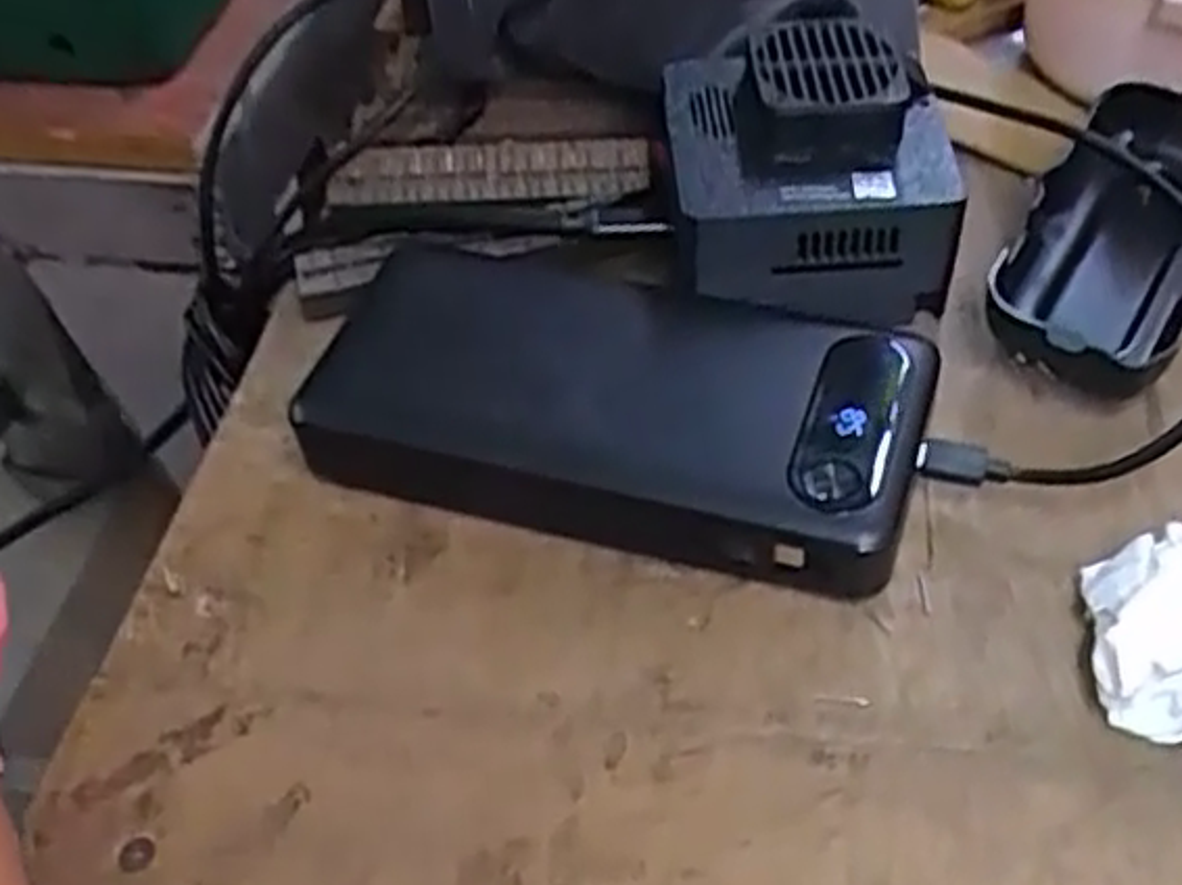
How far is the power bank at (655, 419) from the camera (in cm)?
34.0
